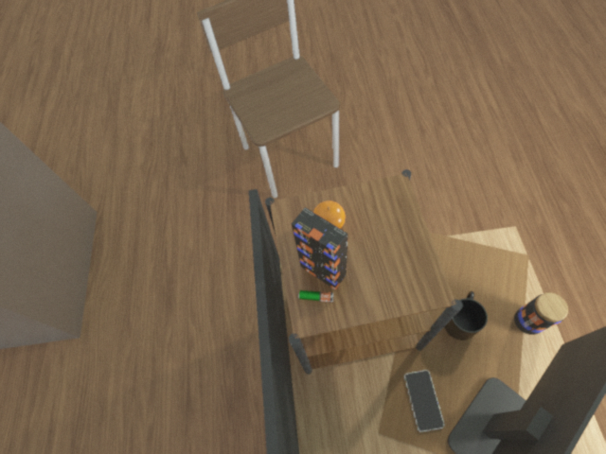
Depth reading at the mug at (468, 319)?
approx. 114.6 cm
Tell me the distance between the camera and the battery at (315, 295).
approx. 78.1 cm
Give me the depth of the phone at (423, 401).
approx. 105.4 cm
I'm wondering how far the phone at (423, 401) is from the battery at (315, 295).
approx. 51.1 cm
